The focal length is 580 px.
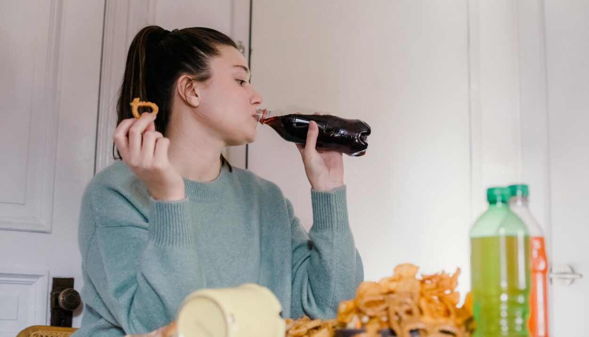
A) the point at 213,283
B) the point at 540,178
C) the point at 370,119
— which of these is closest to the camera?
the point at 213,283

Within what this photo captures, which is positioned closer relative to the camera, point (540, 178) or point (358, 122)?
point (358, 122)

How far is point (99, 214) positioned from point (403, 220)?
0.97m

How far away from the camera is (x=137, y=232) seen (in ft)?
3.62

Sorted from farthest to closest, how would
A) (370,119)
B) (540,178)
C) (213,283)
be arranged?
1. (370,119)
2. (540,178)
3. (213,283)

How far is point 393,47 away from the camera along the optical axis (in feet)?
6.08

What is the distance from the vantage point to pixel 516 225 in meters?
0.66

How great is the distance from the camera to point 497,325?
0.65m

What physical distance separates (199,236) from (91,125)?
68cm

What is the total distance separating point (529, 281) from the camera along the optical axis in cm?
66

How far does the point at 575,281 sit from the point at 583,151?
1.10 feet

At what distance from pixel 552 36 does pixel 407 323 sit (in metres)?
1.23

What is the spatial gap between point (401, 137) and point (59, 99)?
104 centimetres

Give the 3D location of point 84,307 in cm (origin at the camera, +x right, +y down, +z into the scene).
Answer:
(-61, 40, 168)

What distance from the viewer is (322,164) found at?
1276 mm

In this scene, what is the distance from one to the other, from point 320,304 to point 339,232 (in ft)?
0.60

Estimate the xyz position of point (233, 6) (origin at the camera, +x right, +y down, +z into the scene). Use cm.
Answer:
(-22, -58, 205)

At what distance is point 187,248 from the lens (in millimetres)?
968

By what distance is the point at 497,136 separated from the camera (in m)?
1.68

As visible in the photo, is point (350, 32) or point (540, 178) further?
point (350, 32)

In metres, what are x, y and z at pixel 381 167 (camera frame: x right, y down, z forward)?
(0.28, 0.00, 1.83)

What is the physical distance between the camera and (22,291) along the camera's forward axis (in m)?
1.58

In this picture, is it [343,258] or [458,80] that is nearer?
[343,258]
